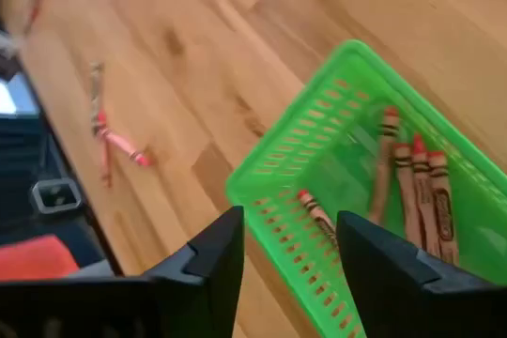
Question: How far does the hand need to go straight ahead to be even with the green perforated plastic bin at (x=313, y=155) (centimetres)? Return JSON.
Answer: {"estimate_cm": 10.1}

